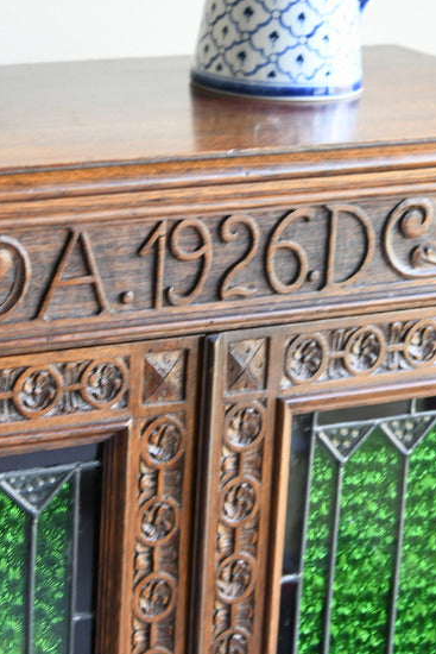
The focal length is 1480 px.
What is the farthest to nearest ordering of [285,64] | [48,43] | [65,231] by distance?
1. [48,43]
2. [285,64]
3. [65,231]

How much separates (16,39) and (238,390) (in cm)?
60

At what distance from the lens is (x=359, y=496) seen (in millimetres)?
1433

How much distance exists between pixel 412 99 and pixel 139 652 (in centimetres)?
61

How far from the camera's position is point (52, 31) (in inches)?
68.0

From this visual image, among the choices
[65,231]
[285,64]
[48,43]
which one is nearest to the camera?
[65,231]

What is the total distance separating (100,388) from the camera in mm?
1272

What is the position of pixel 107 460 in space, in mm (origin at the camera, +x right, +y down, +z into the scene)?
(-97, 118, 1306)

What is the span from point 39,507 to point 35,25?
66 centimetres

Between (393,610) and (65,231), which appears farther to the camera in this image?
(393,610)

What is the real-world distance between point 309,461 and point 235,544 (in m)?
0.10

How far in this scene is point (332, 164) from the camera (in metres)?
1.29

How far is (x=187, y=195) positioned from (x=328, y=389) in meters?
0.25

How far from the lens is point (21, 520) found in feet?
4.22

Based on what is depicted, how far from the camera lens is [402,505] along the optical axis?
4.78 ft

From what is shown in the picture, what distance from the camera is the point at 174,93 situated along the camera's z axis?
1.48 meters

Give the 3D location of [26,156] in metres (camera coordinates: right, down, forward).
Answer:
(-0.15, -0.14, 1.20)

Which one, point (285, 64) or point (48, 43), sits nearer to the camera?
point (285, 64)

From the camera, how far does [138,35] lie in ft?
5.85

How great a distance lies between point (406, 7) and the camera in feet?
6.39

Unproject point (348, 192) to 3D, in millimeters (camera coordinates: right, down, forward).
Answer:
(116, -119, 1316)

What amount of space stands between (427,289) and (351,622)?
0.34 m
